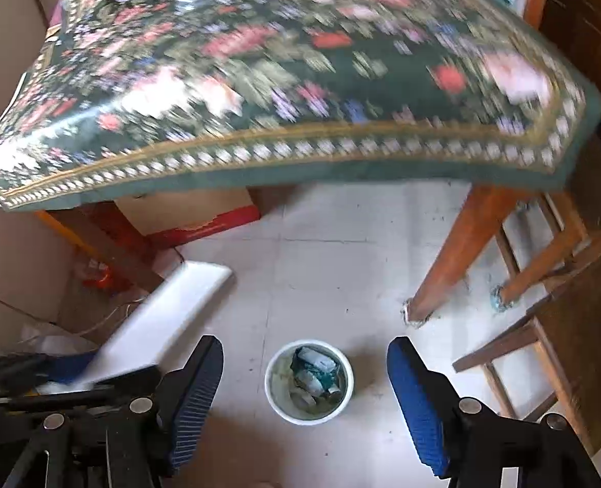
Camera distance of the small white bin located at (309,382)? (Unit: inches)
26.8 inches
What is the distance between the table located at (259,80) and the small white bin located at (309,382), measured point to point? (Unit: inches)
25.8 inches
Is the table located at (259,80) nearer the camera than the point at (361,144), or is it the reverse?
the table located at (259,80)
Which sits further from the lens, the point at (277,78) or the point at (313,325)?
the point at (313,325)
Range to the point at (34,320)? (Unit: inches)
27.7 inches
